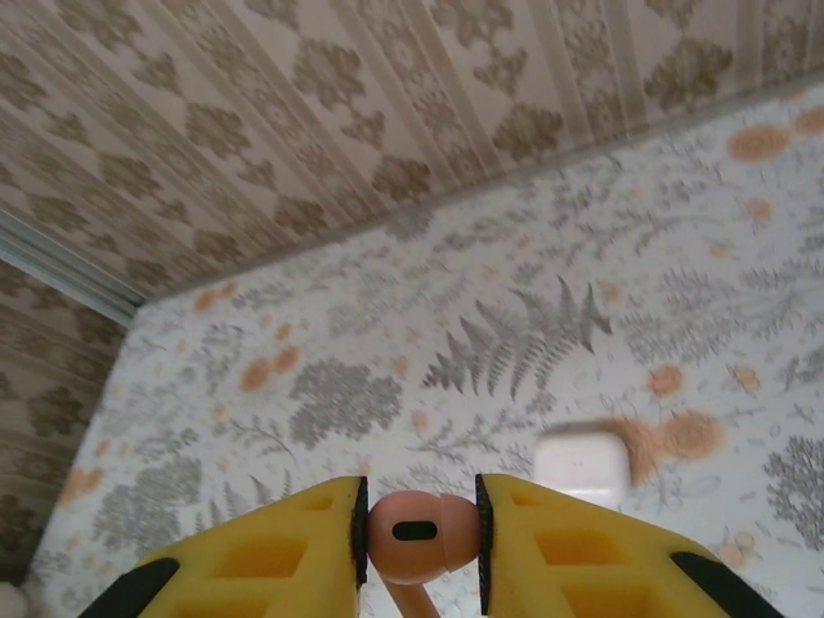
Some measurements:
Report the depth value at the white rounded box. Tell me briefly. Estimated at 30.6 cm.
